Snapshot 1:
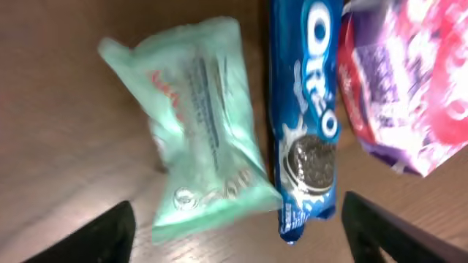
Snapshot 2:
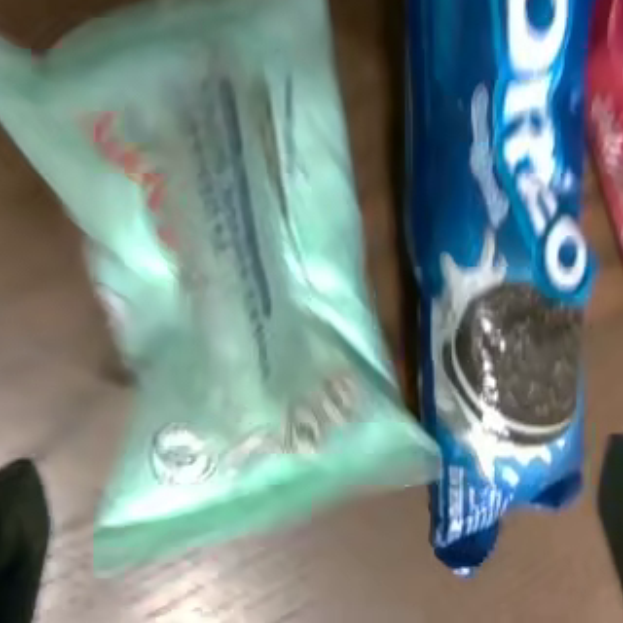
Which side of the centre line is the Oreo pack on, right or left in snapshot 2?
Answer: right
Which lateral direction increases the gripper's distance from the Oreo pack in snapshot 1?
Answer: left
